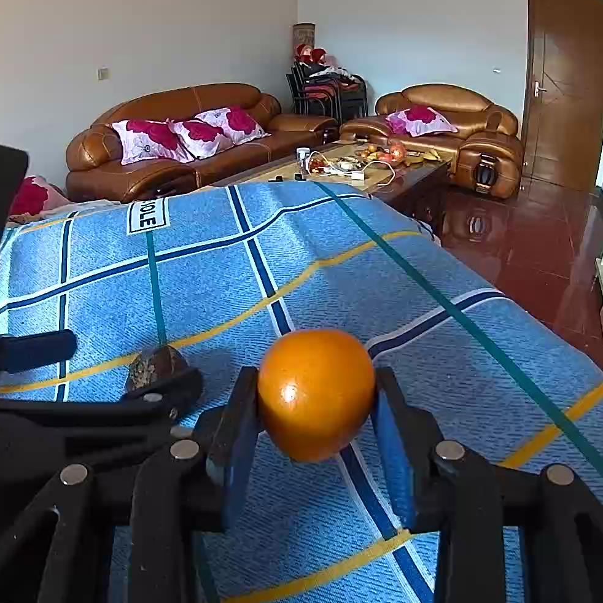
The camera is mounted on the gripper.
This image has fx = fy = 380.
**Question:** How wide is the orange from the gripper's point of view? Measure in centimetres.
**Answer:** 3.2 centimeters

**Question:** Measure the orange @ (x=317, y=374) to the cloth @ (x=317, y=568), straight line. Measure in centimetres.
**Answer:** 8.5 centimeters

